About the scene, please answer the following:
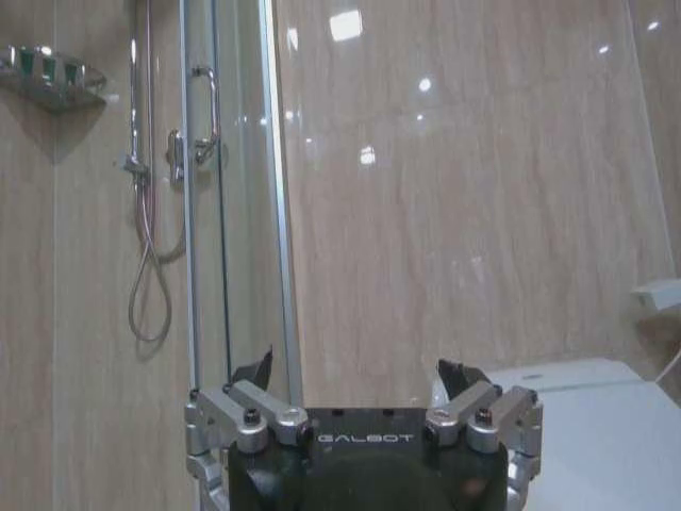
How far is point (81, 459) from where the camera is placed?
39.21 inches

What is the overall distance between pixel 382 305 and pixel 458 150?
1.316 ft

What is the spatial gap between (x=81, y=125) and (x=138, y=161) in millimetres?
288

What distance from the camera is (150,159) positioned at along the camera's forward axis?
102.8cm

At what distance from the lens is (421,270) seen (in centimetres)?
97.6

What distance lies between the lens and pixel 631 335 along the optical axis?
2.876ft

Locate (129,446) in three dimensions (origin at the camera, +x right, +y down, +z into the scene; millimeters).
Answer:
(-628, 398, 998)

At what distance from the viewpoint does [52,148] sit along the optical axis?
1.060 meters

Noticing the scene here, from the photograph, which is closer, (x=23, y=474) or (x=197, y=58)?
(x=197, y=58)

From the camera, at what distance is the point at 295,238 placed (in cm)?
102.7

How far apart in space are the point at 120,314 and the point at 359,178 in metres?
0.773

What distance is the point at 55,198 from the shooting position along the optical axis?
1089 mm

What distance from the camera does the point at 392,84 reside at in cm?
106.2

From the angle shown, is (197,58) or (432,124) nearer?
(197,58)

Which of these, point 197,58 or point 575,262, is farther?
point 575,262

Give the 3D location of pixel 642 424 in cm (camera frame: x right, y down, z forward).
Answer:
(47.6, 19.3, 55.4)

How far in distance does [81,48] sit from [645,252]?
175.0 centimetres

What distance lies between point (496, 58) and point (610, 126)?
339 millimetres

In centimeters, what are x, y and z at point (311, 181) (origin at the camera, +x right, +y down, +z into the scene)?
(-10.5, -18.7, 105.7)

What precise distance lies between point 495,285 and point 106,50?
4.376ft

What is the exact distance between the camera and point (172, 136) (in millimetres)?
1007
